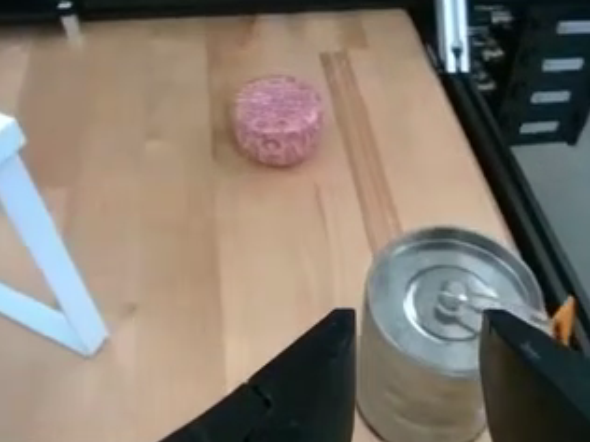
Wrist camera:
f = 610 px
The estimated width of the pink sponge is 57 mm.
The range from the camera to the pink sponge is 414 mm.
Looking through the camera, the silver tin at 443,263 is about 272 mm away.
